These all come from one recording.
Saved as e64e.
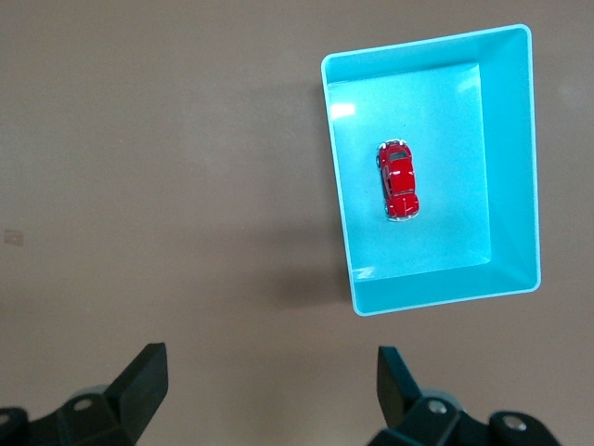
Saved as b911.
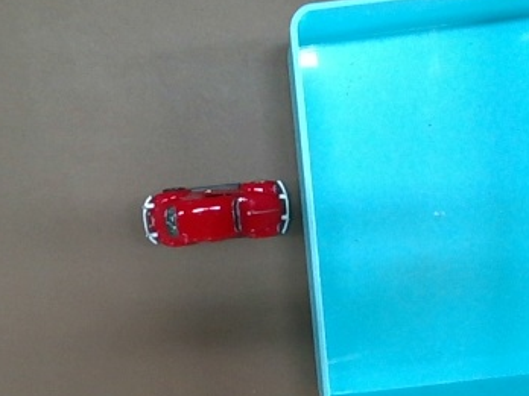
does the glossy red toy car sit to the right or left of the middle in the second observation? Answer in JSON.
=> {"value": "left"}
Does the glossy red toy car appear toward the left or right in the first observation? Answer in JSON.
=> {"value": "right"}
